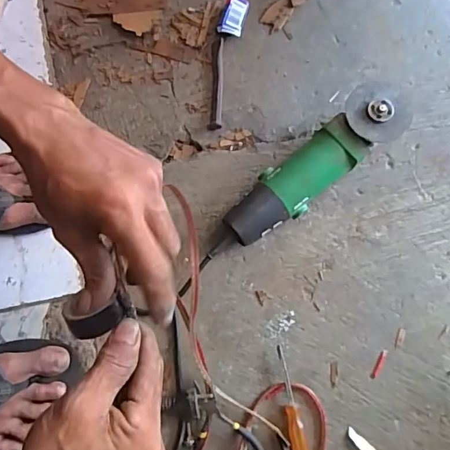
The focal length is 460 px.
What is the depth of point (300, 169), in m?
0.55
